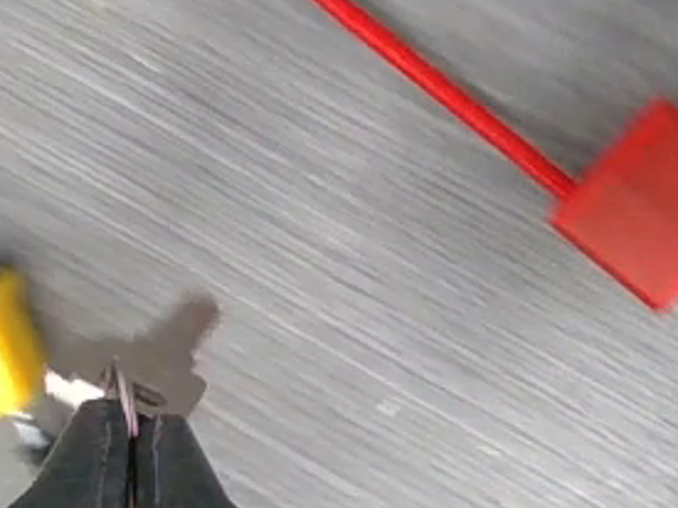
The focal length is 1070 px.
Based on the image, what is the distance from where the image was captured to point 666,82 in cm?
24.3

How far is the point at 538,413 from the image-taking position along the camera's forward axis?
0.26 m

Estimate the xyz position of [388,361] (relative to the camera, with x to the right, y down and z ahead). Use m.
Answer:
(0.011, 0.027, 0.269)

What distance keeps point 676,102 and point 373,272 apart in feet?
0.25

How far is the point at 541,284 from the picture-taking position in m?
0.26

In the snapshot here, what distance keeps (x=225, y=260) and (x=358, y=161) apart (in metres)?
0.04

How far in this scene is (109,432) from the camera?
0.12 metres

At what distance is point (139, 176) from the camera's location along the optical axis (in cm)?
27.3

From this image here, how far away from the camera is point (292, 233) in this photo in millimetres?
268

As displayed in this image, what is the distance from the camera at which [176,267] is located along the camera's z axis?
0.906 feet

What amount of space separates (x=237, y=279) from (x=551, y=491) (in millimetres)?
92

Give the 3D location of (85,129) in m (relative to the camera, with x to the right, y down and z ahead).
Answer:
(-0.067, -0.033, 0.274)

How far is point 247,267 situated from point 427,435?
61 mm

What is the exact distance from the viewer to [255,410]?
0.28m

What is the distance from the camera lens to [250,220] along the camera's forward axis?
26.9 centimetres

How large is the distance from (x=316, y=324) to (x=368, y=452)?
0.04m

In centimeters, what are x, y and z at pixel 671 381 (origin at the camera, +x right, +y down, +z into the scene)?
(7.3, 2.9, 25.5)

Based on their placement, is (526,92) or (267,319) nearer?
(526,92)

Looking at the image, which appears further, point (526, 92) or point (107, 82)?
point (107, 82)

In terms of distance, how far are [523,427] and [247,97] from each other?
0.10m
